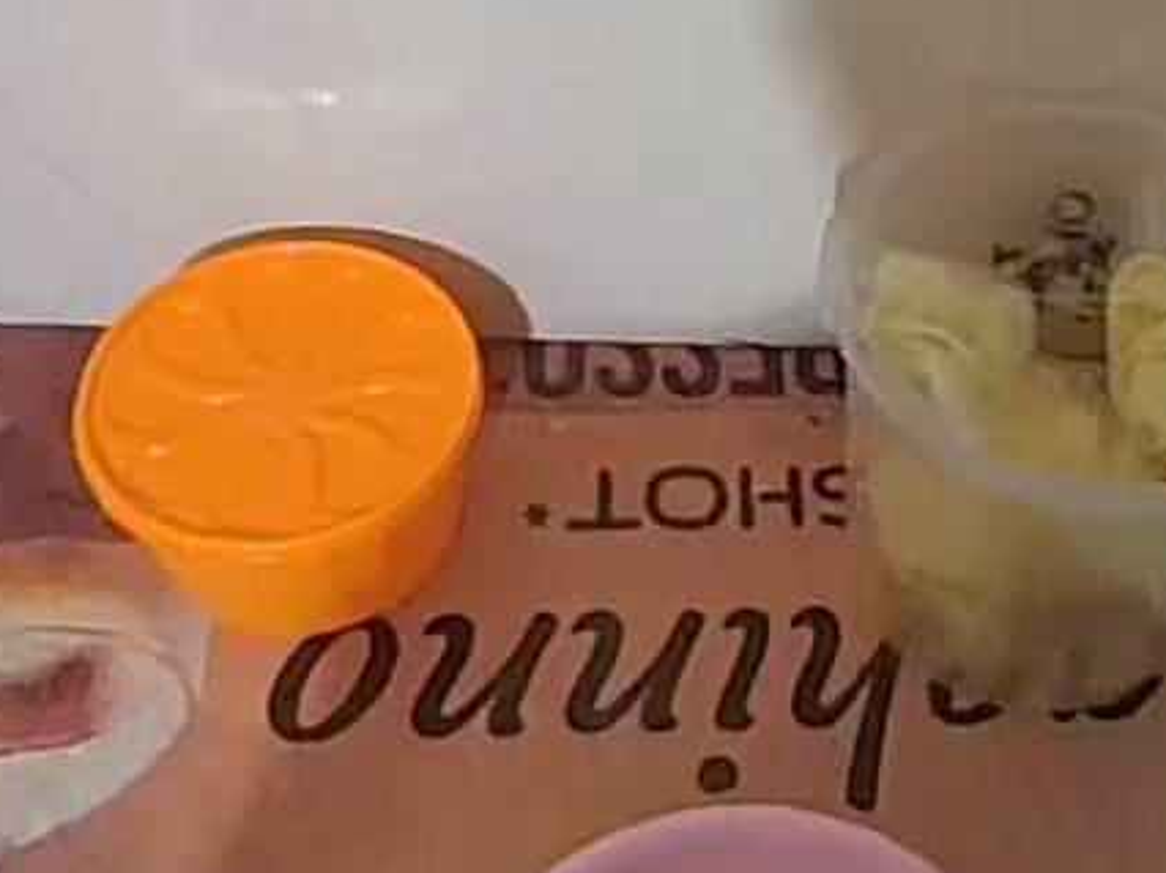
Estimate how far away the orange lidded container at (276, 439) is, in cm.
89.1
